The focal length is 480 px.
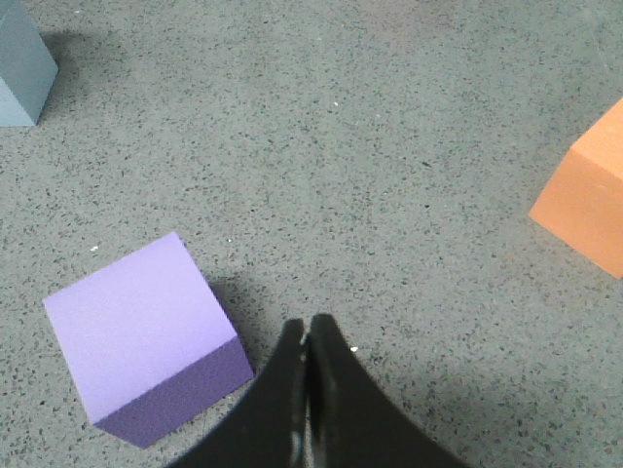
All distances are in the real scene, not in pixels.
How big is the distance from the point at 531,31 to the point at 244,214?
27.8 cm

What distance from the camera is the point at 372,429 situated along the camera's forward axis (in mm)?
71

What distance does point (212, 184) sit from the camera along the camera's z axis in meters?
0.308

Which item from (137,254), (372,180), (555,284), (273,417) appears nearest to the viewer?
(273,417)

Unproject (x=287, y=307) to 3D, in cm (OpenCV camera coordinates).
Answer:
(-1.1, 4.6, 26.2)

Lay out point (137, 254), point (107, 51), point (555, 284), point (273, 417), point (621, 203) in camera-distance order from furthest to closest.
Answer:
point (107, 51) → point (555, 284) → point (621, 203) → point (137, 254) → point (273, 417)

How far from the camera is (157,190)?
1.004ft

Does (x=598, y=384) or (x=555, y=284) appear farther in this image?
(x=555, y=284)

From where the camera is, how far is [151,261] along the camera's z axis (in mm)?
212

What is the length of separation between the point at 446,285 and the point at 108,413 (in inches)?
7.04

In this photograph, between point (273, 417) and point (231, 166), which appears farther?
point (231, 166)

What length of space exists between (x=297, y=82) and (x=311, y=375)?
292 mm

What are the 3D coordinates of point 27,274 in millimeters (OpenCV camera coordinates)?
(-160, 29, 276)

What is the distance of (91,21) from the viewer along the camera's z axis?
0.401m

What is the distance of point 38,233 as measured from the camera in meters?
0.290

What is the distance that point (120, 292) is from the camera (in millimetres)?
204

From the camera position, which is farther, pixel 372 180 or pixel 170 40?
pixel 170 40

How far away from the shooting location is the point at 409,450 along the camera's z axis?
0.065 m

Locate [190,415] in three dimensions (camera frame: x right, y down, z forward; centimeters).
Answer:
(-5.6, 9.1, 22.9)

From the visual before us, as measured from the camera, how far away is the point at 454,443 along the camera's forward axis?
0.739 ft

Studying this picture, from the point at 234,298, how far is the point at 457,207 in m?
0.146

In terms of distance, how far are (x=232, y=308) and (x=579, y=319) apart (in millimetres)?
186

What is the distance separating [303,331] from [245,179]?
0.214 meters
